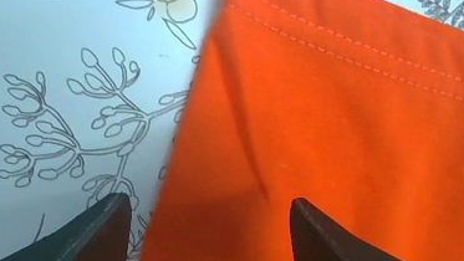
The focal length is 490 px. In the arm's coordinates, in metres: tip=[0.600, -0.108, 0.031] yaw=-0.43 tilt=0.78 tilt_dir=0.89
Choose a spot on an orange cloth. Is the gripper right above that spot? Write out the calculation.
Orange cloth: at (448, 149)
Where the gripper would land: (197, 197)
Error right in the picture ≈ 0.093 m
Error up in the picture ≈ 0.014 m
Picture right, in the arm's axes = (cos(yaw), sin(yaw)) = (cos(-0.43), sin(-0.43)) = (0.909, -0.417)
Picture up, in the arm's axes = (-sin(yaw), cos(yaw)) = (0.417, 0.909)
Move = error right × picture right + error up × picture up = 0.093 × (0.909, -0.417) + 0.014 × (0.417, 0.909) = (0.090, -0.026) m
Target = tip + move = (0.600, -0.108) + (0.090, -0.026) = (0.690, -0.134) m
Distance to move = √(0.090² + (-0.026)²) = 0.094 m
Lined up (within 0.02 m)? 0.094 ≥ 0.02, so no
